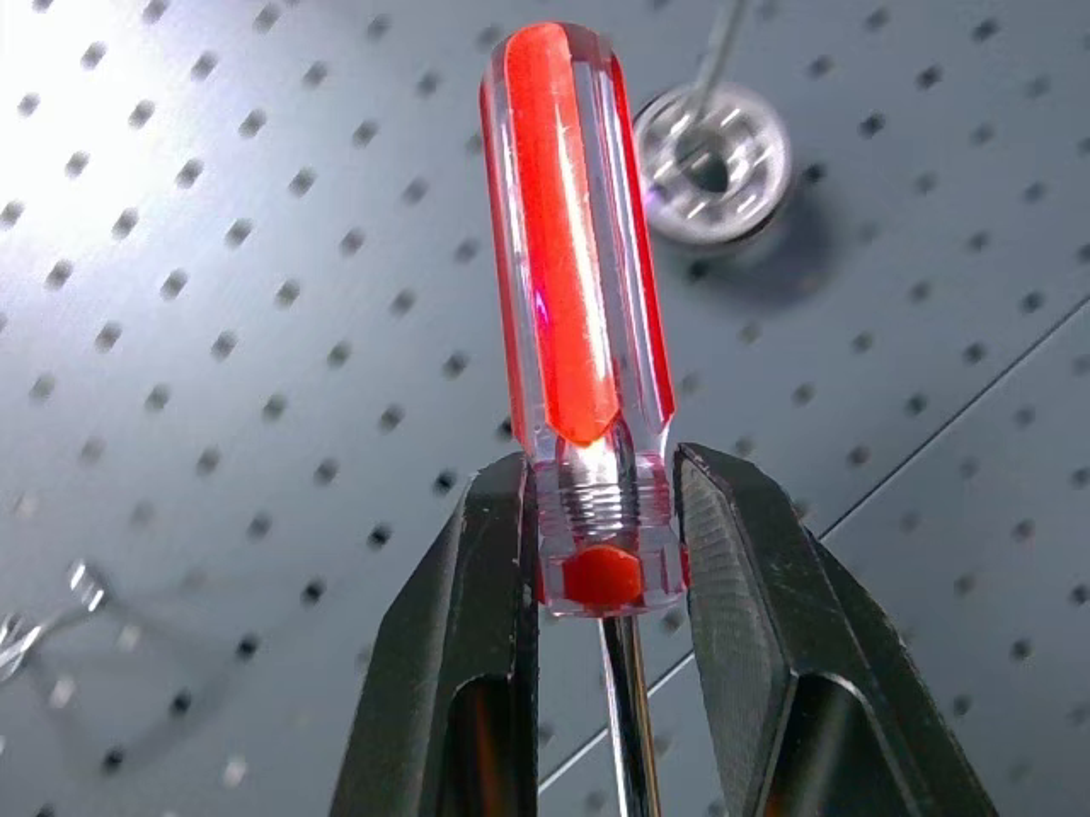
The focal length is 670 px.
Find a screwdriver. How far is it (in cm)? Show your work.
Position in the image: (588, 373)
Endpoints: (513, 428), (673, 412)
Apparent size = sqrt((673 - 513)^2 + (428 - 412)^2) = 161 px
Real size ≈ 2.5 cm
Distance = focal length * real size / apparent size = 670 * 2.5 / 161 = 10.4 cm
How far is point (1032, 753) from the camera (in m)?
0.186
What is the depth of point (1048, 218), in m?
0.199
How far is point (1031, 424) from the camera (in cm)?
19.4
